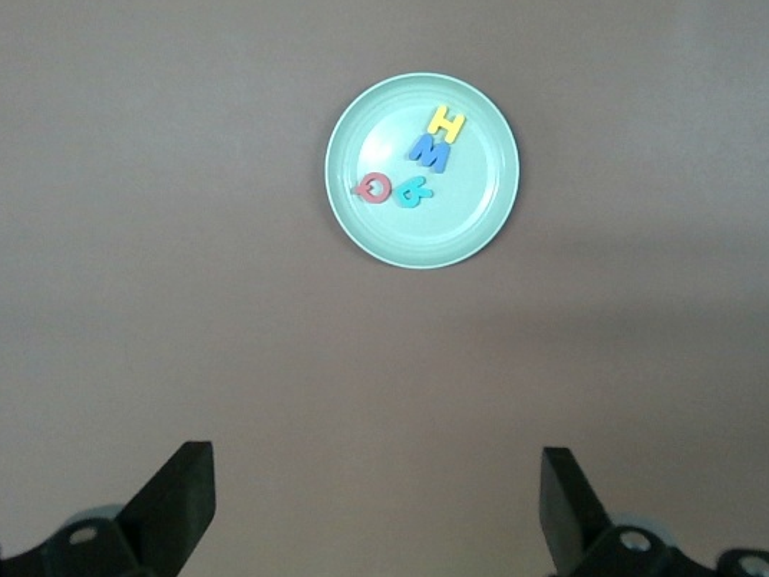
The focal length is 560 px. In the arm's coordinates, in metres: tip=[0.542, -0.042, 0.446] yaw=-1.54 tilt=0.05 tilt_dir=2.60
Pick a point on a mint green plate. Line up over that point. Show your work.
Mint green plate: pixel (439, 233)
Where the gripper would land: (415, 268)
Gap right in the picture ≈ 0.027 m
Gap up in the picture ≈ 0.039 m
Picture right, in the arm's axes = (cos(yaw), sin(yaw)) = (cos(-1.54), sin(-1.54)) = (0.031, -1.000)
Picture up, in the arm's axes = (-sin(yaw), cos(yaw)) = (1.000, 0.031)
Move = gap right × picture right + gap up × picture up = 0.027 × (0.031, -1.000) + 0.039 × (1.000, 0.031) = (0.040, -0.026) m
New position = tip + move = (0.542, -0.042) + (0.040, -0.026) = (0.582, -0.068) m
Distance to move = √(0.040² + (-0.026)²) = 0.048 m
Lined up to begin with (within 0.02 m)? 0.048 ≥ 0.02, so no
